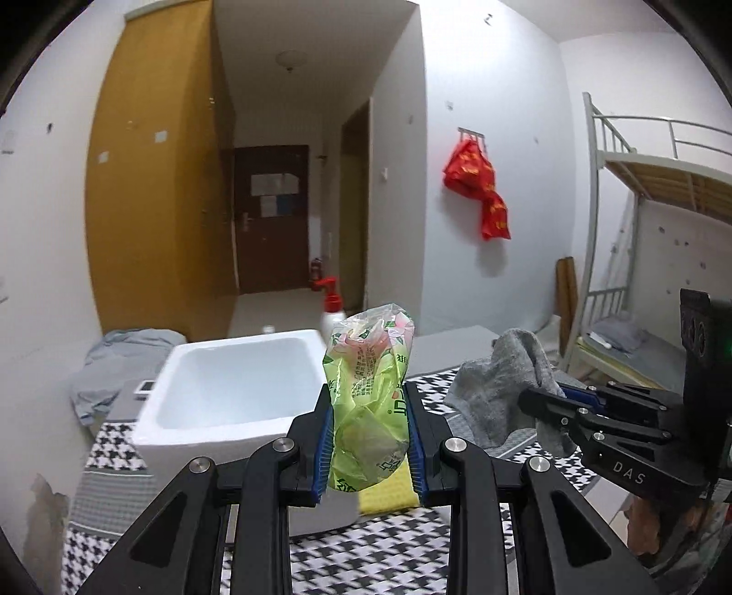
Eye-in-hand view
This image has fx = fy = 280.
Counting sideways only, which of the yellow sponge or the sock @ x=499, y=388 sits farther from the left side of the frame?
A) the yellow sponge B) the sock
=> B
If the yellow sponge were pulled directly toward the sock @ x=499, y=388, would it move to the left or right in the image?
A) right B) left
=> A
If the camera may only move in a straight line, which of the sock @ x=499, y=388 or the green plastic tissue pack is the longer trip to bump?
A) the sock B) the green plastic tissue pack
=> A
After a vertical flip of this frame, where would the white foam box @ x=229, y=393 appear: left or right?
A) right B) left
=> B
